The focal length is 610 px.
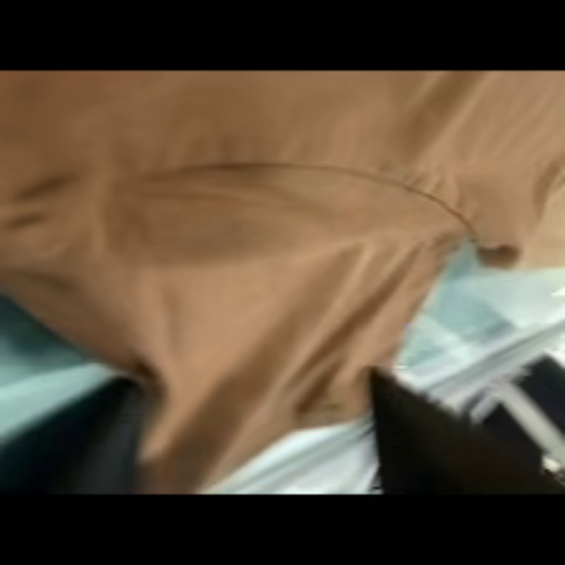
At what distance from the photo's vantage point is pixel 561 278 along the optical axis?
16.78 inches
